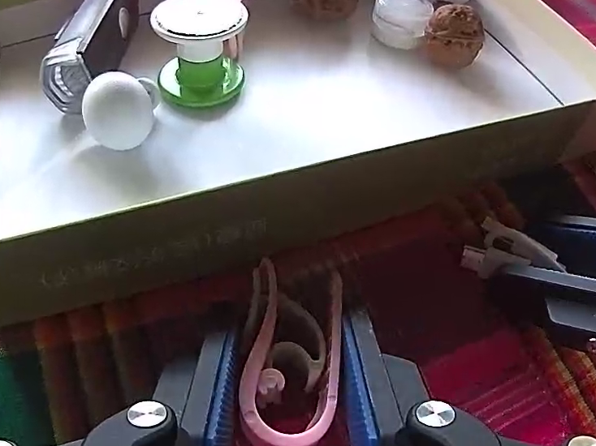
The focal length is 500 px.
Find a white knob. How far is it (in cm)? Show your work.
Location: (118, 121)
Edge pixels: (116, 151), (121, 71)
Size in the image = √((121 − 116)² + (151 − 71)²) = 80 px
Actual size ≈ 2.6 cm
Depth = focal length × actual size / size in the image = 500 × 2.6 / 80 = 16.2 cm
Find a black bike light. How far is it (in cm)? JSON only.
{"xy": [92, 40], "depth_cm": 16.2}
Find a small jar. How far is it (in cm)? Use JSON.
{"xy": [401, 17], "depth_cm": 20.8}
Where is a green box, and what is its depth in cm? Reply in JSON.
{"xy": [125, 267], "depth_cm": 11.9}
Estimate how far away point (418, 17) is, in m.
0.207
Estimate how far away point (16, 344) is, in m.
0.118
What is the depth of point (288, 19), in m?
0.223
